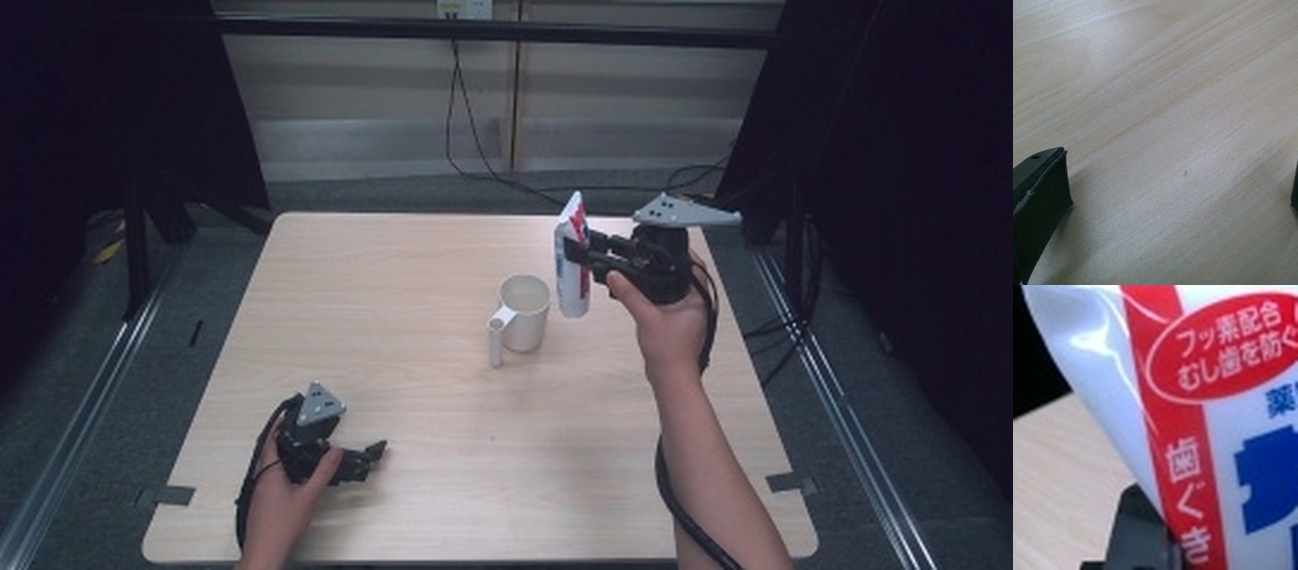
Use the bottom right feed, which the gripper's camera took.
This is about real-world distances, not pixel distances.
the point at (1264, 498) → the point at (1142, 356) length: 2.5cm
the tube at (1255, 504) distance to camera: 8.4cm
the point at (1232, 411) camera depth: 8.0cm
